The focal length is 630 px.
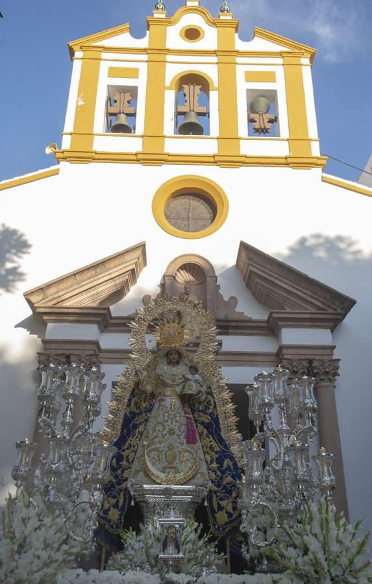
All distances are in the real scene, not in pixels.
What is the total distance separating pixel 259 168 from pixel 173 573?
9190mm

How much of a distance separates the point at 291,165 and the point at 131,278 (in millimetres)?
4194

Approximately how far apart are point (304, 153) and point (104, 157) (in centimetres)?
408

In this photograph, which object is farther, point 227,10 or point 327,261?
point 227,10

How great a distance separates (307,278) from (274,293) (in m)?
0.62

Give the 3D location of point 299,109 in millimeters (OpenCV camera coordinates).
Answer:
(2444, -3931, 13477)

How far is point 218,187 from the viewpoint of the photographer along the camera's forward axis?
1231 centimetres

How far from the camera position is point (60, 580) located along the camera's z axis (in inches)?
169

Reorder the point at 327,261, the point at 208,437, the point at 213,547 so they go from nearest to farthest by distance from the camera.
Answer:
the point at 213,547, the point at 208,437, the point at 327,261

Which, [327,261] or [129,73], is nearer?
[327,261]

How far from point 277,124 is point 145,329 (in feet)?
24.0

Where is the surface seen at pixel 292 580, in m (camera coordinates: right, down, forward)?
(0.75, 2.02, 4.39)

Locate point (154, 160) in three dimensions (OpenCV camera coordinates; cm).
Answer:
(-64, -264, 1258)

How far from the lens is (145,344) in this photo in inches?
321

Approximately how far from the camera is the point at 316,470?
9406mm

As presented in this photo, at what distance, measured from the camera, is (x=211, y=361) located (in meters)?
8.05

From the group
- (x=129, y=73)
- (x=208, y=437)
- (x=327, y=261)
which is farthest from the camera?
(x=129, y=73)

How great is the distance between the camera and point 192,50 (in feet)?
46.6

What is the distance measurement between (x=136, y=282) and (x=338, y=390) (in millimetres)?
3962

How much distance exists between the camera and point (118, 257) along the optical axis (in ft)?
35.2

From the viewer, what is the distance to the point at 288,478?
6012 mm

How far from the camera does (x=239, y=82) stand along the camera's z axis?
13867mm

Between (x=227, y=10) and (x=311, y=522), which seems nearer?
(x=311, y=522)
